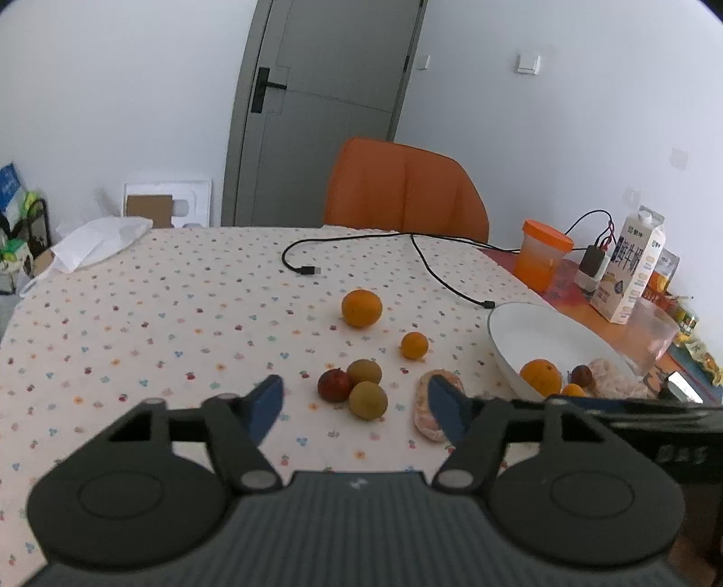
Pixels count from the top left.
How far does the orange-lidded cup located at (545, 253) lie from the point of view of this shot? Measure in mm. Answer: 514
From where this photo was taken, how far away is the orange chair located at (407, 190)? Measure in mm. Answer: 833
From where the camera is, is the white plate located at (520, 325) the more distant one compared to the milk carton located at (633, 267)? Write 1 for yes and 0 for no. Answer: 0
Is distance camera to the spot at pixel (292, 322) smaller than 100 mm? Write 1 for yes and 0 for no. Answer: 0
